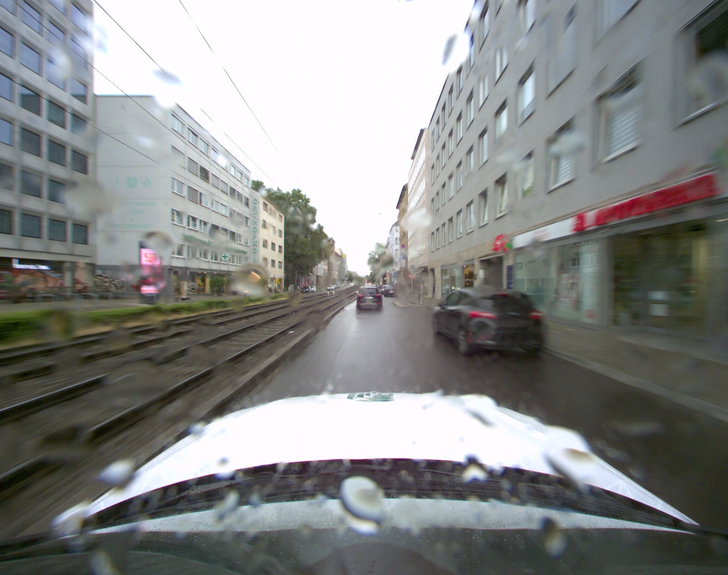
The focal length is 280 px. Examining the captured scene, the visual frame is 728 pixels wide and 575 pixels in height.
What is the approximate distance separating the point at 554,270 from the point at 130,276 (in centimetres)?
3501

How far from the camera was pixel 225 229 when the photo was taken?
3977 cm

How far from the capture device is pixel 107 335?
8.87 m

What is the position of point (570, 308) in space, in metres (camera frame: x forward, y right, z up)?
(8.97, 6.56, -0.67)

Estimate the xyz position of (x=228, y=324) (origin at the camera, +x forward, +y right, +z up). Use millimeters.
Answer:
(11749, -5534, -1503)

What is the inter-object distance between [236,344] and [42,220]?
35757mm

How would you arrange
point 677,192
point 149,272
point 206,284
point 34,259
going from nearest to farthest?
1. point 677,192
2. point 149,272
3. point 34,259
4. point 206,284

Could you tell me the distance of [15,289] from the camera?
1962 cm

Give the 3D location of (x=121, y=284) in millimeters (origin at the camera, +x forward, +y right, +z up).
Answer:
(28473, -23986, 295)

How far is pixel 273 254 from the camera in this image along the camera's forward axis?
54.4 m

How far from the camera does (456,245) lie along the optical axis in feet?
67.1

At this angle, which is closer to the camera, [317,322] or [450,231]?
[317,322]

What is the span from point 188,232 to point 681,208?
121 feet

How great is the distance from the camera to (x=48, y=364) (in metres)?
6.16

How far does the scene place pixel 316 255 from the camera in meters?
63.6

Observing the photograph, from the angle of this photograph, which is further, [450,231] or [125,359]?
[450,231]

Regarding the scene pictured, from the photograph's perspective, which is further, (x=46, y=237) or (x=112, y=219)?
(x=112, y=219)

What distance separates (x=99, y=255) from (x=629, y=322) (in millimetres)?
39544

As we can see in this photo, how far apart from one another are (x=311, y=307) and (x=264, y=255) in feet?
109

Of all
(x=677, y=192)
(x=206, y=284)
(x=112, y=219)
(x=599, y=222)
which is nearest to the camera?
(x=677, y=192)

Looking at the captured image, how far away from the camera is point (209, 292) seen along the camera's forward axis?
117 feet

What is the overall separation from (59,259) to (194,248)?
10818mm

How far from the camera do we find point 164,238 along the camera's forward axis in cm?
2827
